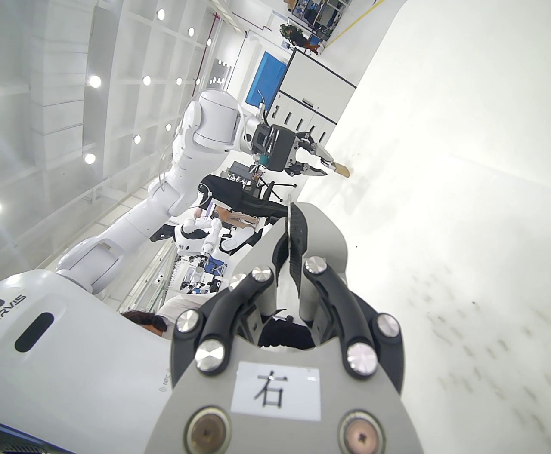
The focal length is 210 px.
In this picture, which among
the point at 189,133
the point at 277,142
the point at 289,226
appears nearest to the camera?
the point at 289,226

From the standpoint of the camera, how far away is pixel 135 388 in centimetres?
31.8

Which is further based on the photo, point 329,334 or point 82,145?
point 82,145

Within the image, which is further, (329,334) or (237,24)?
(237,24)

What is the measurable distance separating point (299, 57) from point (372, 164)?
204.3cm

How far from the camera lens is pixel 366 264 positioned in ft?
0.922

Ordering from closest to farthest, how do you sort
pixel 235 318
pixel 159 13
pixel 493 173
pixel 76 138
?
1. pixel 235 318
2. pixel 493 173
3. pixel 76 138
4. pixel 159 13

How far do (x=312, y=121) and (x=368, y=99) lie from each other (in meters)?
1.913

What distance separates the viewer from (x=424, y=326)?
0.176m

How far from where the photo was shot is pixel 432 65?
288 millimetres

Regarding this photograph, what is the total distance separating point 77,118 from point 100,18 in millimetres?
1426

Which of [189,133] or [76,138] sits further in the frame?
[76,138]

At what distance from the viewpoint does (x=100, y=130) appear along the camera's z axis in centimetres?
330.4

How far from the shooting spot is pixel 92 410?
10.81 inches

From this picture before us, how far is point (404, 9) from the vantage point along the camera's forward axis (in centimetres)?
42.1

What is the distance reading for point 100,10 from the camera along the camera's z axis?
7.736 ft

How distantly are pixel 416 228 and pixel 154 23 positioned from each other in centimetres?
515.5

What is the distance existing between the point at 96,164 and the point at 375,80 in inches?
185.01

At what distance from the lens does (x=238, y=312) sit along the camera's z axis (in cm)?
7.2

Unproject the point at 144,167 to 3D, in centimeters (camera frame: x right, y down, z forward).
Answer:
(-326.5, -123.0, 494.2)

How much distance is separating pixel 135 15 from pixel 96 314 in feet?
15.099

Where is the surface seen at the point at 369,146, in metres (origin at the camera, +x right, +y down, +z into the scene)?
(0.176, -0.132, 0.381)

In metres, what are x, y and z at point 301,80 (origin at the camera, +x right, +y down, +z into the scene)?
(0.247, -1.334, 1.965)
